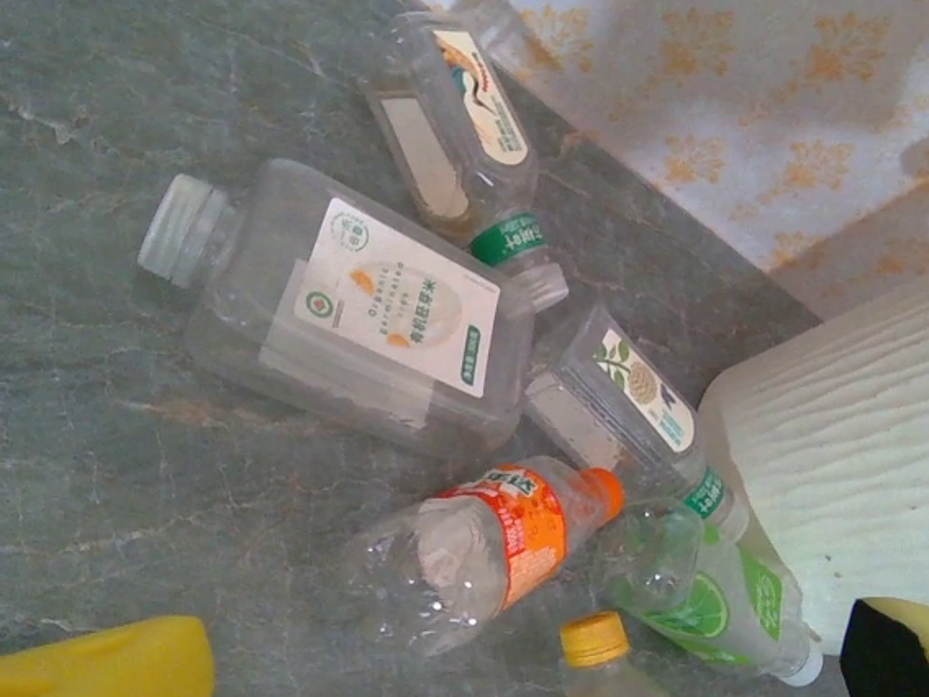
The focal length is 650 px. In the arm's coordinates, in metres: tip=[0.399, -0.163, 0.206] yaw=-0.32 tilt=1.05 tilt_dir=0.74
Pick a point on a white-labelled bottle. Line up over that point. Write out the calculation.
White-labelled bottle: pixel (353, 312)
Where the gripper would land: (188, 658)
Gap right in the image ≈ 0.025 m
Gap up in the image ≈ 0.127 m
Image right, in the arm's axes = (cos(yaw), sin(yaw)) = (cos(-0.32), sin(-0.32)) = (0.949, -0.315)
Image up, in the arm's axes = (-sin(yaw), cos(yaw)) = (0.315, 0.949)
Move = gap right * image right + gap up * image up = 0.025 * (0.949, -0.315) + 0.127 * (0.315, 0.949) = (0.064, 0.113) m
Goal = tip + move = (0.399, -0.163) + (0.064, 0.113) = (0.463, -0.050) m
Length of the move = sqrt(0.064^2 + 0.113^2) = 0.130 m
Already lined up (within 0.02 m)? 0.130 >= 0.02, so no
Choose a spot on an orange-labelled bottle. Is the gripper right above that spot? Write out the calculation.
Orange-labelled bottle: pixel (492, 550)
Where the gripper would land: (188, 658)
Gap right in the image ≈ 0.090 m
Gap up in the image ≈ 0.040 m
Image right, in the arm's axes = (cos(yaw), sin(yaw)) = (cos(-0.32), sin(-0.32)) = (0.949, -0.315)
Image up, in the arm's axes = (-sin(yaw), cos(yaw)) = (0.315, 0.949)
Move = gap right * image right + gap up * image up = 0.090 * (0.949, -0.315) + 0.040 * (0.315, 0.949) = (0.098, 0.010) m
Goal = tip + move = (0.399, -0.163) + (0.098, 0.010) = (0.497, -0.153) m
Length of the move = sqrt(0.098^2 + 0.010^2) = 0.099 m
Lined up (within 0.02 m)? 0.099 >= 0.02, so no
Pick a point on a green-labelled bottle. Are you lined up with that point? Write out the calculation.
Green-labelled bottle: pixel (713, 599)
Where the gripper would land: (188, 658)
Gap right in the image ≈ 0.229 m
Gap up in the image ≈ 0.028 m
Image right, in the arm's axes = (cos(yaw), sin(yaw)) = (cos(-0.32), sin(-0.32)) = (0.949, -0.315)
Image up, in the arm's axes = (-sin(yaw), cos(yaw)) = (0.315, 0.949)
Move = gap right * image right + gap up * image up = 0.229 * (0.949, -0.315) + 0.028 * (0.315, 0.949) = (0.226, -0.046) m
Goal = tip + move = (0.399, -0.163) + (0.226, -0.046) = (0.625, -0.209) m
Length of the move = sqrt(0.226^2 + (-0.046)^2) = 0.231 m
Lined up (within 0.02 m)? 0.231 >= 0.02, so no
